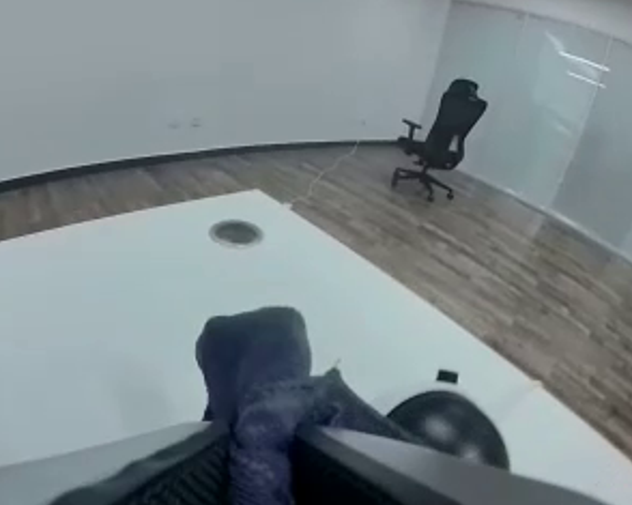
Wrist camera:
The spot at pixel (x=564, y=265) has a depth from the camera of 2.5m.
The spot at pixel (x=493, y=46) is at a depth of 3.8m.
By my estimate, the spot at pixel (x=282, y=209) is 0.5m from the camera.
